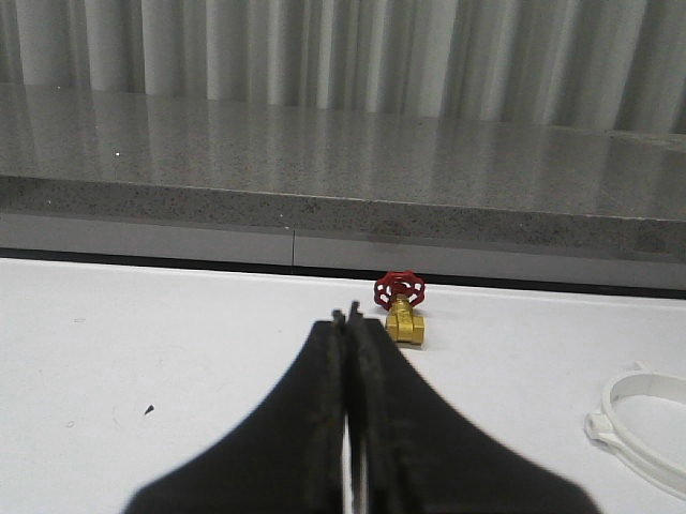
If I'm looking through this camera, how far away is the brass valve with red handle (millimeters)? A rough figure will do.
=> approximately 522 mm
